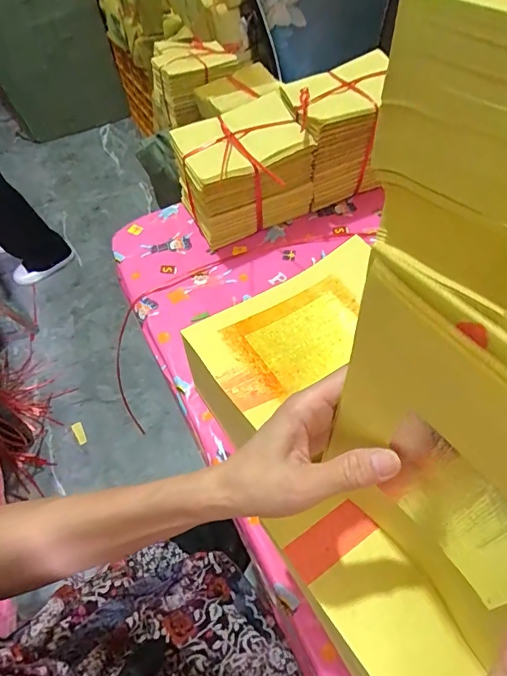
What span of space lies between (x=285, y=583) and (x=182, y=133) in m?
0.547

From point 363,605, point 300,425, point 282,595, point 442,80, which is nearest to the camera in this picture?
point 300,425

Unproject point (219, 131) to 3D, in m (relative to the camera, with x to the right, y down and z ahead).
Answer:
(-0.044, -0.264, 0.576)

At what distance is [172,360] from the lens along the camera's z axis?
1.860 ft

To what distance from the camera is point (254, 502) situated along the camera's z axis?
0.875ft

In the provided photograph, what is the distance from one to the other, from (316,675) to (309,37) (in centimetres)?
130.3

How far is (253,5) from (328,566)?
4.016 feet

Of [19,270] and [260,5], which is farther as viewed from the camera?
[19,270]

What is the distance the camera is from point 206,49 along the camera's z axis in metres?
0.939

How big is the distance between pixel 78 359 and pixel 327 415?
130.4cm

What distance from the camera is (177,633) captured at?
51.1 centimetres

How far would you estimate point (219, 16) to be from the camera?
110.2 cm

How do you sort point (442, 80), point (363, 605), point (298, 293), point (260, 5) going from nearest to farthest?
point (363, 605), point (442, 80), point (298, 293), point (260, 5)

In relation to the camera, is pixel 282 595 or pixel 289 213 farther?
pixel 289 213

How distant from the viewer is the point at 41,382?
142.4 cm

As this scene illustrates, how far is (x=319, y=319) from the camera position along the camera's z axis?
458mm

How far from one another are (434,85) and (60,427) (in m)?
1.299

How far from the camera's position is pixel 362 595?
30.8cm

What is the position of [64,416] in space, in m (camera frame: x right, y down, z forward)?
(-0.568, 0.237, 1.354)

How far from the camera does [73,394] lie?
1401 millimetres

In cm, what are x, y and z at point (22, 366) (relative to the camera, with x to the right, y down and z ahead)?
(-75.0, 9.2, 146.0)

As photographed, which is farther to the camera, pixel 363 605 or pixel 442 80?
pixel 442 80

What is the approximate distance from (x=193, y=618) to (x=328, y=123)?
0.626 meters
